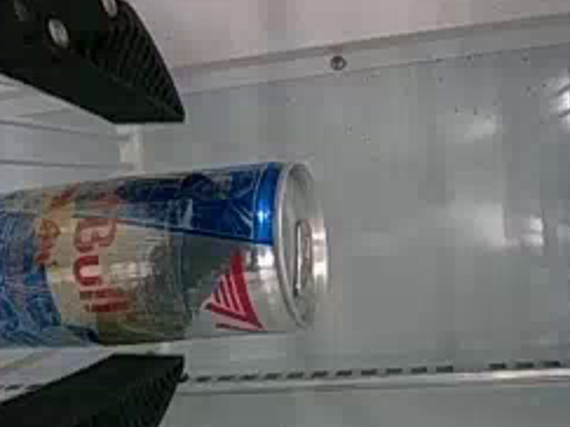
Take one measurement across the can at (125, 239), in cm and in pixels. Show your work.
Physical size ≈ 4.9 cm
Edges: (120, 178), (134, 342)
Apparent size = √((134 − 120)² + (342 − 178)²) = 165 px
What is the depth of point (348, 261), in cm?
30.9
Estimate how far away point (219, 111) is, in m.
0.312
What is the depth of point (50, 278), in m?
0.143
